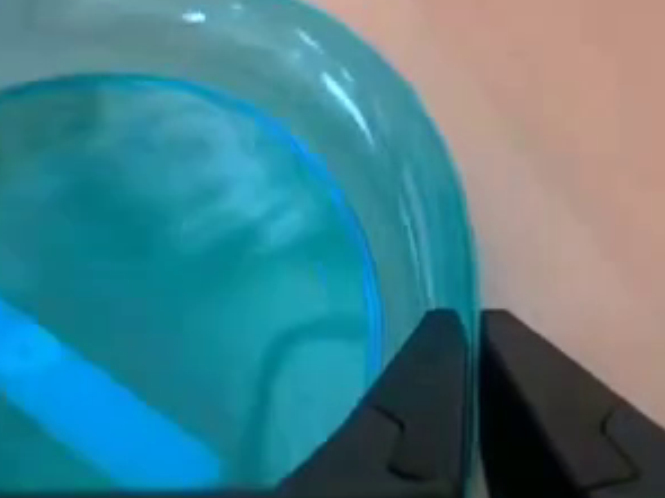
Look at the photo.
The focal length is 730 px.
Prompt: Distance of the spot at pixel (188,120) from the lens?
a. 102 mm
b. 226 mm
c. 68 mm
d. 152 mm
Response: d. 152 mm

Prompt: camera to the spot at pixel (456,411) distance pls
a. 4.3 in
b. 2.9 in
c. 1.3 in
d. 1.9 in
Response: b. 2.9 in

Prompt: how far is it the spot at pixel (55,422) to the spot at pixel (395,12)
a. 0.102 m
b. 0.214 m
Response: a. 0.102 m

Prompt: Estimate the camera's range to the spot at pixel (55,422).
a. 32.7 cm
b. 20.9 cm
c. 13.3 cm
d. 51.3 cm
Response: c. 13.3 cm

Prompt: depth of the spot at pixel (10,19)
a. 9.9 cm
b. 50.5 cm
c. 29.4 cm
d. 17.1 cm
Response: d. 17.1 cm

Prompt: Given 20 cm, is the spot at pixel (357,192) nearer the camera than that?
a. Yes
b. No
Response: a. Yes

